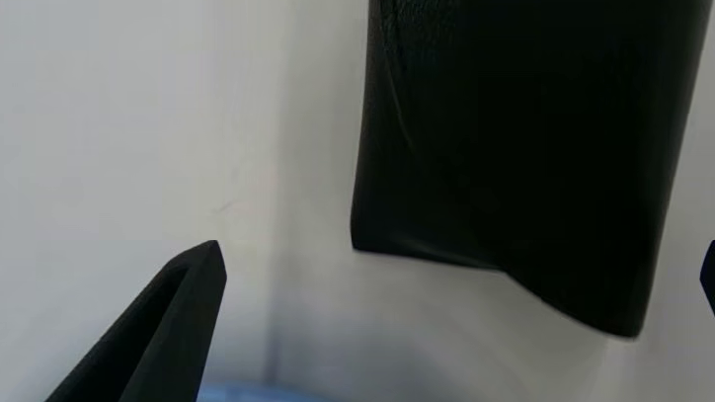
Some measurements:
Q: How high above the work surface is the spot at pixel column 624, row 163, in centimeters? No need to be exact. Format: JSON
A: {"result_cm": 4}
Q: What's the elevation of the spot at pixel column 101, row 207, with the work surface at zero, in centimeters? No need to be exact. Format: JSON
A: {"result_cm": 0}
